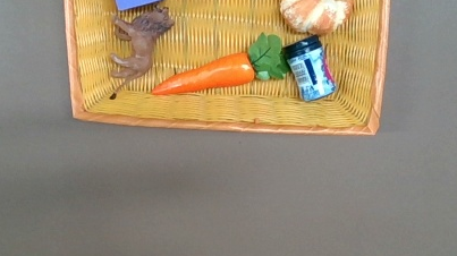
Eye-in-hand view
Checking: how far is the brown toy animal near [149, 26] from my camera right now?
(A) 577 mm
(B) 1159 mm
A
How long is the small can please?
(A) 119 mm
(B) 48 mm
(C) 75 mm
C
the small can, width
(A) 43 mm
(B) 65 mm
A
